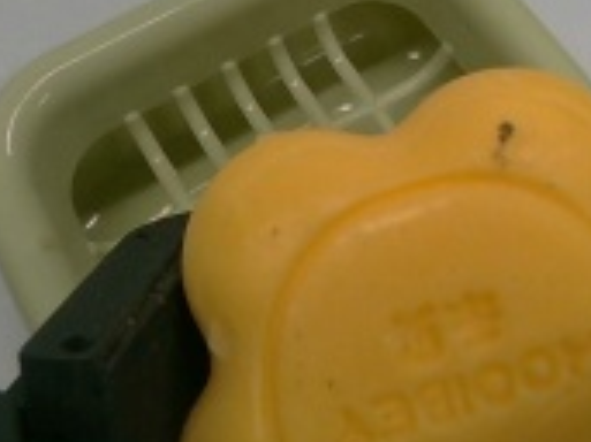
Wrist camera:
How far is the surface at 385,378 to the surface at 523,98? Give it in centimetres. about 2.9 centimeters
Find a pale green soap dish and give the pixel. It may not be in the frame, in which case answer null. 164,63
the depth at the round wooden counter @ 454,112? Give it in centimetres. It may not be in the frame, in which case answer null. null
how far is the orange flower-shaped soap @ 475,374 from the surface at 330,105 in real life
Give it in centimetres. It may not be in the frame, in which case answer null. about 7.5 centimeters
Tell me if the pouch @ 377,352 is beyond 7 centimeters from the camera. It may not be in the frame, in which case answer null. null
